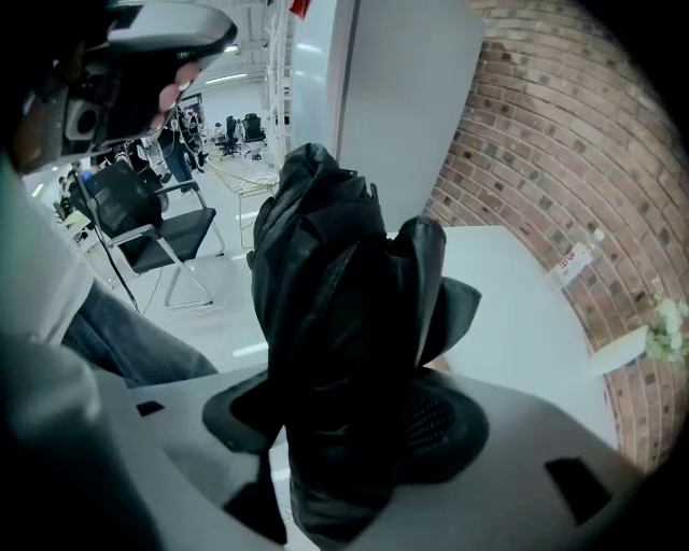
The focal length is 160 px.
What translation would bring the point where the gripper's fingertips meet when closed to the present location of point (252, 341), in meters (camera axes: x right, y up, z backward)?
(-0.501, -0.293, -0.702)

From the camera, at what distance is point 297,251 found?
6.8cm

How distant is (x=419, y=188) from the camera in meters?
0.605

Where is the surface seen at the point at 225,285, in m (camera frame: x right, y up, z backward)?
(-0.813, -0.040, -0.980)

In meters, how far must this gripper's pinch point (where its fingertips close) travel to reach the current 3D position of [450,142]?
0.819

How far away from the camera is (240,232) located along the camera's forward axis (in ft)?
4.223

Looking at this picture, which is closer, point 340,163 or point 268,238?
point 268,238

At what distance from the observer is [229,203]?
156.3 cm

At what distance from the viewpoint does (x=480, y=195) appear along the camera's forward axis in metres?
0.489

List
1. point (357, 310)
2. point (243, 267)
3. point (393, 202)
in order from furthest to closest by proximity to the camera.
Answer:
point (243, 267), point (393, 202), point (357, 310)

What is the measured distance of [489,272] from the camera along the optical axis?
26.8cm

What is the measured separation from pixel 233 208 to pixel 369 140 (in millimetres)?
1770

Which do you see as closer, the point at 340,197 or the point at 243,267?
the point at 340,197

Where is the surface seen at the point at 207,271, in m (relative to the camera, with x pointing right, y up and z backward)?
(-1.029, 0.062, -1.019)

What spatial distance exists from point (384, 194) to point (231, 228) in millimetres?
1434

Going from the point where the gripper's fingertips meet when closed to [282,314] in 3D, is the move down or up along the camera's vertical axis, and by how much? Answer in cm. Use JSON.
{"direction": "up", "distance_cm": 3.7}

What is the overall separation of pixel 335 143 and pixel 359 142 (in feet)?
0.239

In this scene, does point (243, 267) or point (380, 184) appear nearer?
point (380, 184)

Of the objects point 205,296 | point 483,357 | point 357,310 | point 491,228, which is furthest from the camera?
point 205,296

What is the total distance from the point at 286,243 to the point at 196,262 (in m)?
1.530

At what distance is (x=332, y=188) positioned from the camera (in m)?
0.082

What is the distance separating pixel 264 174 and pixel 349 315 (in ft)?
4.508

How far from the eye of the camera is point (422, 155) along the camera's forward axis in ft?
1.568

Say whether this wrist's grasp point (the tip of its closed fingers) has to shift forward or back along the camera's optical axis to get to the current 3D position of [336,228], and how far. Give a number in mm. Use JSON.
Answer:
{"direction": "back", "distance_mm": 34}

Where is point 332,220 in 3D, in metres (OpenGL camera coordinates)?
(-0.005, 0.028, -0.072)

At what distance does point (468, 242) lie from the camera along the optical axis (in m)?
0.318

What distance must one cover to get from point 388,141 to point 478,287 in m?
0.477
